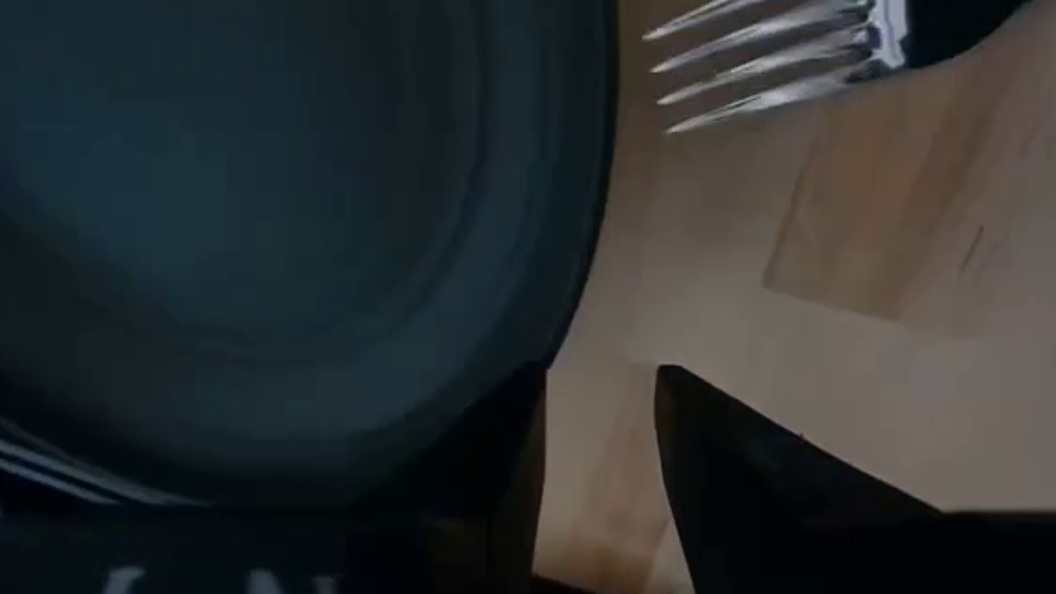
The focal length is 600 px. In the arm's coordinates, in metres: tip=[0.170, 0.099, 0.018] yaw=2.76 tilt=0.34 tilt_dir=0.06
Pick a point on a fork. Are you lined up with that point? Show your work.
Fork: at (889, 12)
Going straight down, the gripper lands at: (649, 306)
Gap right in the picture: about 0.036 m
Gap up in the picture: about 0.063 m
Picture right, in the arm's axes = (cos(yaw), sin(yaw)) = (cos(2.76), sin(2.76)) = (-0.928, 0.372)
Picture up, in the arm's axes = (-sin(yaw), cos(yaw)) = (-0.372, -0.928)
Move = gap right * picture right + gap up * picture up = 0.036 * (-0.928, 0.372) + 0.063 * (-0.372, -0.928) = (-0.057, -0.045) m
Target = tip + move = (0.170, 0.099) + (-0.057, -0.045) = (0.113, 0.054) m
Distance to move = sqrt((-0.057)^2 + (-0.045)^2) = 0.073 m
Lined up (within 0.02 m)? 0.073 >= 0.02, so no
